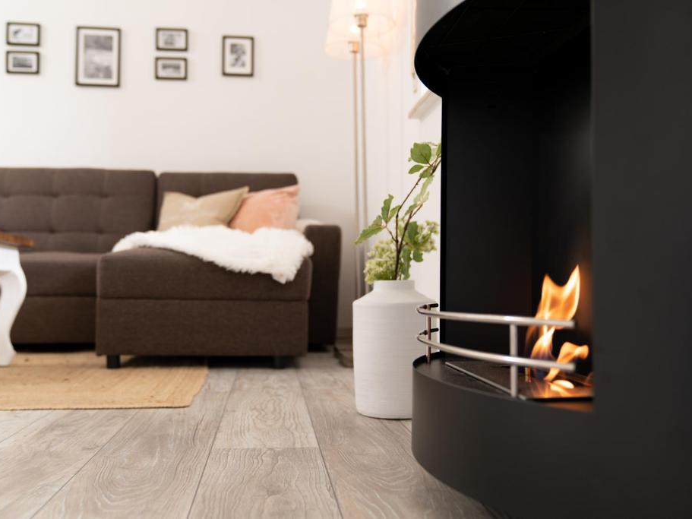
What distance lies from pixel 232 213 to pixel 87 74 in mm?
1414

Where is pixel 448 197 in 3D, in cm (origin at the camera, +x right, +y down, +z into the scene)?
(19, -11, 113)

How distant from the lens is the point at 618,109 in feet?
2.32

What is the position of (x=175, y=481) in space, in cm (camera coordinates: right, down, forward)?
(-29, 38, 106)

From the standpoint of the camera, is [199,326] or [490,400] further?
[199,326]

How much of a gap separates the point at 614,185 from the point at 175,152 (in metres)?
3.38

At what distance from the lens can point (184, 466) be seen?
1146 mm

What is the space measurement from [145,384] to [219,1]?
2646 millimetres

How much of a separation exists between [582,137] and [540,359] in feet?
1.16

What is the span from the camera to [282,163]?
3.79 m

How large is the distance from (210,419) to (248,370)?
89 cm

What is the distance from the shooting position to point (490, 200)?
1.13 meters

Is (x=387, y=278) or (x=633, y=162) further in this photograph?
(x=387, y=278)

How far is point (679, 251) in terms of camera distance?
706mm

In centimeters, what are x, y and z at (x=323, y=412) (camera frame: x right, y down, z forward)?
(-6, 41, 164)

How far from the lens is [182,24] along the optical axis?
3757mm

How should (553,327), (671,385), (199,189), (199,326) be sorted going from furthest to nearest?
(199,189)
(199,326)
(553,327)
(671,385)

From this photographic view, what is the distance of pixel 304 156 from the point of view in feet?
12.5

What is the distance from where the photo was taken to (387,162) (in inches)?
120

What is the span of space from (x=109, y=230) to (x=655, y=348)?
3193 mm

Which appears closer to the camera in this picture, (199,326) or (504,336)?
(504,336)

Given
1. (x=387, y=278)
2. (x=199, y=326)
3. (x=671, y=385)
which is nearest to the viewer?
(x=671, y=385)

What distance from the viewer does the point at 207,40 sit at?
376cm
